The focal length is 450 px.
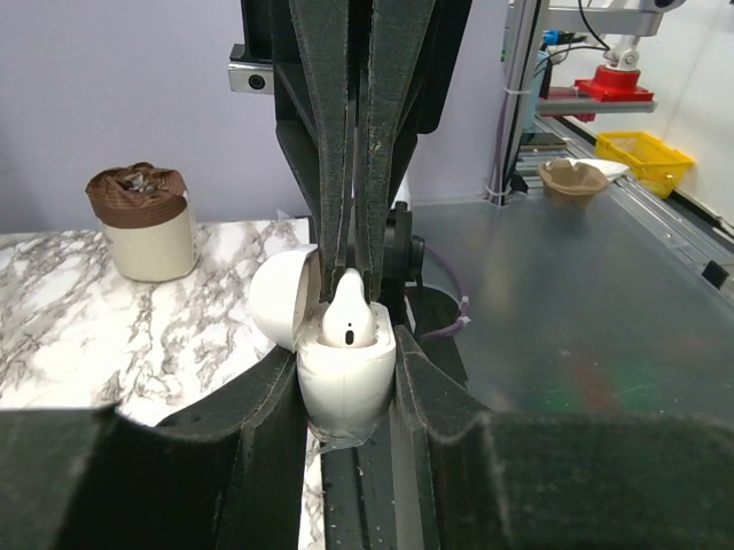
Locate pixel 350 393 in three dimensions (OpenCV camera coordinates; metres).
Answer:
(-0.005, 0.027, 0.105)

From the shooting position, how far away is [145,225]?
528 mm

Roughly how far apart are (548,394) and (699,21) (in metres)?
2.71

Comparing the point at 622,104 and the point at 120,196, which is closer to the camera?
the point at 120,196

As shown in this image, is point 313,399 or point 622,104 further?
point 622,104

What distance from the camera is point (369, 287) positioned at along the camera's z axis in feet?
0.38

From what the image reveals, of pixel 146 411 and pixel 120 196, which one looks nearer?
pixel 146 411

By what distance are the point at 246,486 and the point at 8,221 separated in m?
0.86

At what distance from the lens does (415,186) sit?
77.3 centimetres

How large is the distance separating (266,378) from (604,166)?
0.91 metres

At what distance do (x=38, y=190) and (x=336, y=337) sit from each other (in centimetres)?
78.6

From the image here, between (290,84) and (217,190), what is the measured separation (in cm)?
63.5

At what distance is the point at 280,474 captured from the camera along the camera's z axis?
8.4 cm

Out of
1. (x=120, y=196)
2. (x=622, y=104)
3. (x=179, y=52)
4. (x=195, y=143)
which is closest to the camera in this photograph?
(x=120, y=196)

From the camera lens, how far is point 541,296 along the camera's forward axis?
0.58 m

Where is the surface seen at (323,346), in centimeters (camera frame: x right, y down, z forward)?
(-1.1, 1.6, 10.7)

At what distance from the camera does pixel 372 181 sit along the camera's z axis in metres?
0.11

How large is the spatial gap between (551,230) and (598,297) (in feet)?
0.53

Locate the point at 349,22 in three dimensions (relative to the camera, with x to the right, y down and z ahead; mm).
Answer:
(-5, -65, 111)

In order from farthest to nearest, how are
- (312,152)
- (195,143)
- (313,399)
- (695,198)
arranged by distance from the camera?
(695,198) > (195,143) > (312,152) > (313,399)

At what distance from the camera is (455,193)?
31.08 inches

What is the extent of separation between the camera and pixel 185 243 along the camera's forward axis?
57.5 centimetres

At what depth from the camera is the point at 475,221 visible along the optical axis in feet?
2.37
